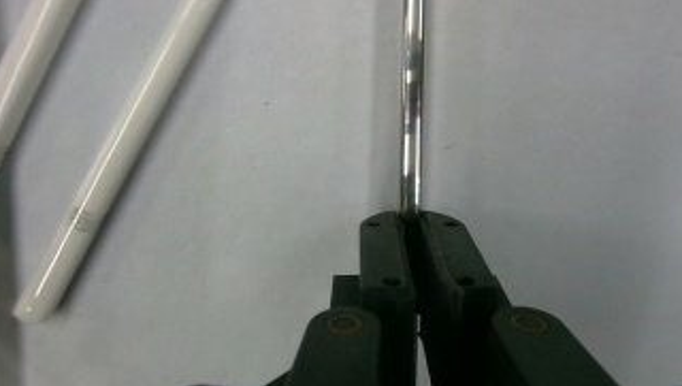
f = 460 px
Tell me the distance between the camera and the steel chopstick @ (410, 90). No need to be exact. Approx. 11 cm
Which one's further back, point (606, 126) or point (378, 280)? Point (606, 126)
Estimate the camera's range to point (322, 92). No need to be exact. Approx. 11 cm
For this photo, is point (314, 342) or point (648, 265) closer to the camera? Point (314, 342)
How far away from the viewer does point (619, 218) sit? No need to be exact. Approx. 11 cm
what is distance of point (361, 103) to the camera
No need to be exact. Approx. 11 cm
How much distance lies between the steel chopstick @ (410, 90) and point (322, 92), point to point? No need to be exact. Approx. 2 cm
